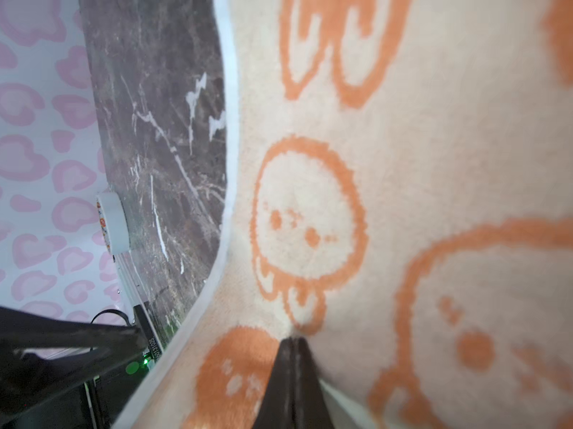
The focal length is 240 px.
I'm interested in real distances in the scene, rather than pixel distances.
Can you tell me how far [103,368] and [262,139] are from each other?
0.439ft

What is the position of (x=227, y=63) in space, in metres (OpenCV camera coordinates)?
(-0.023, -0.057, 0.097)

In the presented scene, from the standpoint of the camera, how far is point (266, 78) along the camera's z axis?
0.080 meters

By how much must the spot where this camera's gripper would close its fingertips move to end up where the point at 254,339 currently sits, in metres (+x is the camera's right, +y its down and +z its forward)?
(-0.015, 0.003, 0.015)

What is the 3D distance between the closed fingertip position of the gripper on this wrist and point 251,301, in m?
0.027

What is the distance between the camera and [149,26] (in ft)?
0.523

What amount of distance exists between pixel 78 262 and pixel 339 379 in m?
0.644

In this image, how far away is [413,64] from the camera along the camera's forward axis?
4.9 centimetres

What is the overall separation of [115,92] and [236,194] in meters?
0.256

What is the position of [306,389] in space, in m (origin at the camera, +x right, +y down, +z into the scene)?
(0.006, 0.046, 0.067)

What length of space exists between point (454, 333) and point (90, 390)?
408 mm

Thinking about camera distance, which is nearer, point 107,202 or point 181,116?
point 181,116

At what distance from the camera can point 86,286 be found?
555 millimetres

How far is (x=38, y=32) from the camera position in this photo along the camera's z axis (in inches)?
14.20

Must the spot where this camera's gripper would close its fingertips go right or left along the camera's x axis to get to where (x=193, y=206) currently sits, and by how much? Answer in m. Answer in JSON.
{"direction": "left", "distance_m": 0.061}

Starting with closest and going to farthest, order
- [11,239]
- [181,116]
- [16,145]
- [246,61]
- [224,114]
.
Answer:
[246,61]
[224,114]
[181,116]
[16,145]
[11,239]

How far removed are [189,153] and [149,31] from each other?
0.085 m

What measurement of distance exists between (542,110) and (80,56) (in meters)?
0.566

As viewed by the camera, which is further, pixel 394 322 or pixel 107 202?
pixel 107 202

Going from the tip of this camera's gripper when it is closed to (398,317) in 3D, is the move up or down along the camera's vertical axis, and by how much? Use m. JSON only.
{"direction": "up", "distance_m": 0.026}

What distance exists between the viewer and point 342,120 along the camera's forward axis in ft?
0.202

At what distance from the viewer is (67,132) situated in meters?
0.427

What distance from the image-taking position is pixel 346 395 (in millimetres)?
75

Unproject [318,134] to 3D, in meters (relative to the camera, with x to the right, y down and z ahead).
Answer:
(0.009, -0.021, 0.068)

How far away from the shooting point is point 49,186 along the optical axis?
442 millimetres

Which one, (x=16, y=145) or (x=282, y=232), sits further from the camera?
(x=16, y=145)

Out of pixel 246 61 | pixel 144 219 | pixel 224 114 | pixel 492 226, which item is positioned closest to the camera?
pixel 492 226
